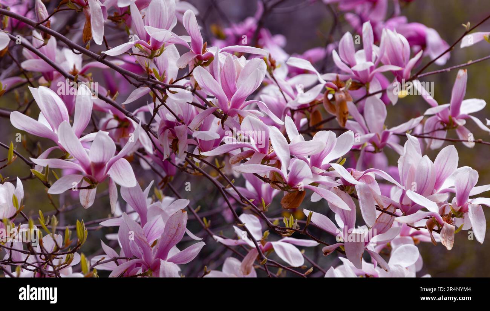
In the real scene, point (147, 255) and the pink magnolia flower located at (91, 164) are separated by 11 centimetres, point to point.
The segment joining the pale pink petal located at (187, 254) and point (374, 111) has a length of 28 centimetres.
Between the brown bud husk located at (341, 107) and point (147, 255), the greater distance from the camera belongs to the brown bud husk located at (341, 107).
